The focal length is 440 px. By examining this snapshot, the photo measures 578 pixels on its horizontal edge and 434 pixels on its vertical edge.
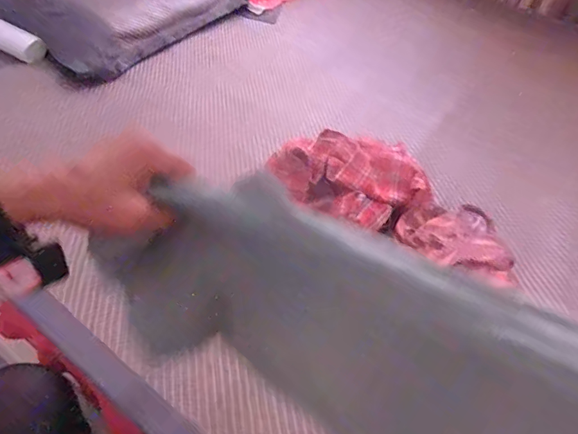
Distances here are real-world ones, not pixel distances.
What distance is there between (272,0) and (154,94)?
1.933 ft

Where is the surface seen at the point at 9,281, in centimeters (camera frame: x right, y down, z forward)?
(-19.3, 4.4, 28.7)

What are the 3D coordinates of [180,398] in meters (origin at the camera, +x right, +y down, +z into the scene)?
(-0.113, 0.187, 0.459)

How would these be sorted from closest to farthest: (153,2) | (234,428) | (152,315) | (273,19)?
(152,315) < (234,428) < (153,2) < (273,19)

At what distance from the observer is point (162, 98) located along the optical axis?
1104 millimetres

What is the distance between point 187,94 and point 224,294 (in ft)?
2.77

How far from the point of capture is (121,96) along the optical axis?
1.02 meters

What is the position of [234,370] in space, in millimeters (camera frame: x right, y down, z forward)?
(-59, 161, 473)

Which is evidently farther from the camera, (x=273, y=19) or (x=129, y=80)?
(x=273, y=19)

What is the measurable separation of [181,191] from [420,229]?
18.70 inches

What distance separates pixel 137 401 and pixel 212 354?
8.7 centimetres

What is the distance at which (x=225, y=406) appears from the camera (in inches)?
18.75

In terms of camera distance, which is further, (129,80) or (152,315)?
(129,80)

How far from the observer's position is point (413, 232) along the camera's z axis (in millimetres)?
712

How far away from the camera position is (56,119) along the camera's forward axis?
3.220 feet

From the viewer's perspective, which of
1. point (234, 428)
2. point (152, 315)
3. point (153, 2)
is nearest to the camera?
point (152, 315)

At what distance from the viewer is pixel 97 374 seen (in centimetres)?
41.3

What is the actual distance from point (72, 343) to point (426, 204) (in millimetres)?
582

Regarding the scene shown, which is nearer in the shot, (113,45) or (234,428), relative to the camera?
(234,428)

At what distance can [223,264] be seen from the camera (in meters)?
0.42

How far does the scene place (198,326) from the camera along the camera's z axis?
0.44 metres

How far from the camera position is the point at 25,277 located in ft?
0.96

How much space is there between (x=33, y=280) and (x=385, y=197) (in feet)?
1.88
